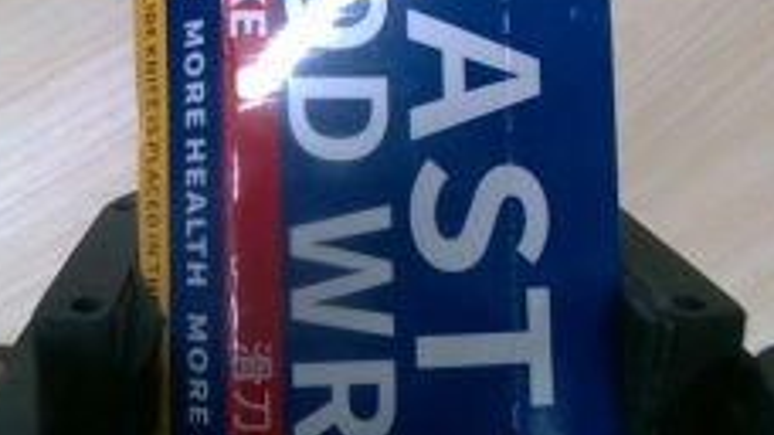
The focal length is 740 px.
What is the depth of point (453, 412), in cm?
6.5
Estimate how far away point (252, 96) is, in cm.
6.4
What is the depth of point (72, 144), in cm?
22.8
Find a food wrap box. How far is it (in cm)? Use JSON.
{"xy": [381, 205], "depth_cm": 6.5}
